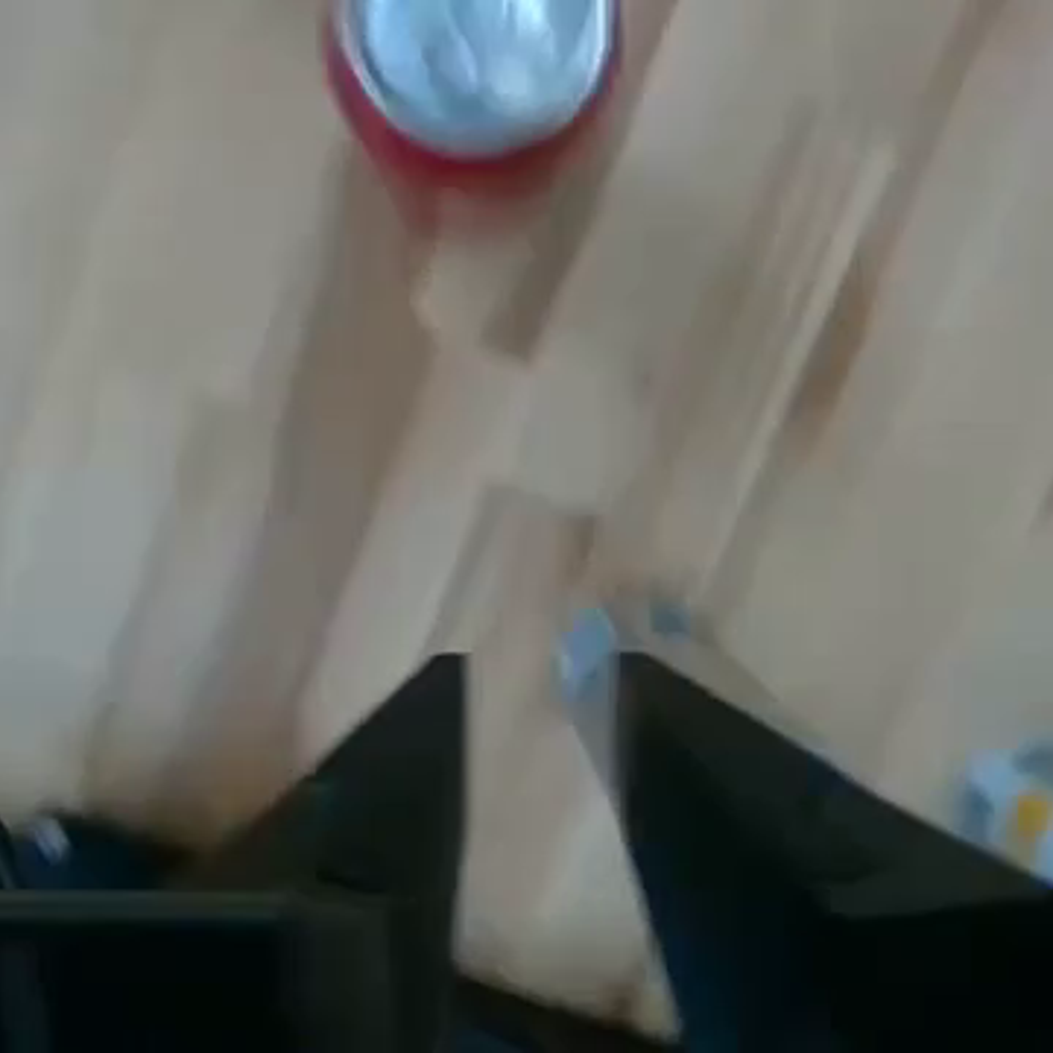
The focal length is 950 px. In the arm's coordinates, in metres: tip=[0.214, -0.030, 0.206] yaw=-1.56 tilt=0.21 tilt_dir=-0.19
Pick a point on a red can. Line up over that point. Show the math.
Red can: at (472, 77)
Going straight down, the gripper lands at: (468, 499)
Gap right in the image ≈ -0.003 m
Gap up in the image ≈ 0.098 m
Image right, in the arm's axes = (cos(yaw), sin(yaw)) = (cos(-1.56), sin(-1.56)) = (0.011, -1.000)
Image up, in the arm's axes = (-sin(yaw), cos(yaw)) = (1.000, 0.011)
Move = gap right × image right + gap up × image up = -0.003 × (0.011, -1.000) + 0.098 × (1.000, 0.011) = (0.098, 0.004) m
Goal = tip + move = (0.214, -0.030) + (0.098, 0.004) = (0.312, -0.026) m
Distance to move = √(0.098² + 0.004²) = 0.098 m
Lined up before moving (within 0.02 m)? 0.098 ≥ 0.02, so no
